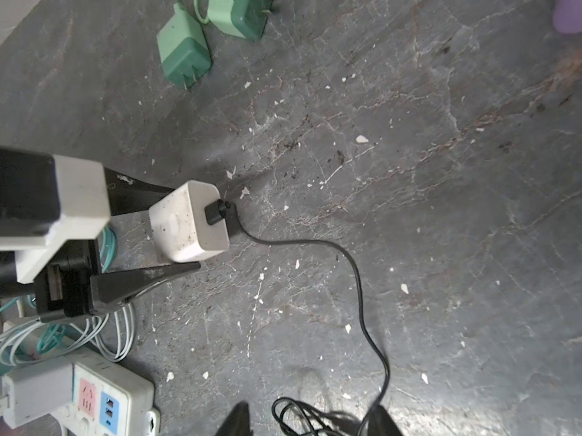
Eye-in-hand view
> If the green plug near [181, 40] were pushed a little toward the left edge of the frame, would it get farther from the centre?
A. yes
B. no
A
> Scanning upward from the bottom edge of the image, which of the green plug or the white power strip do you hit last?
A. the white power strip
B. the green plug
B
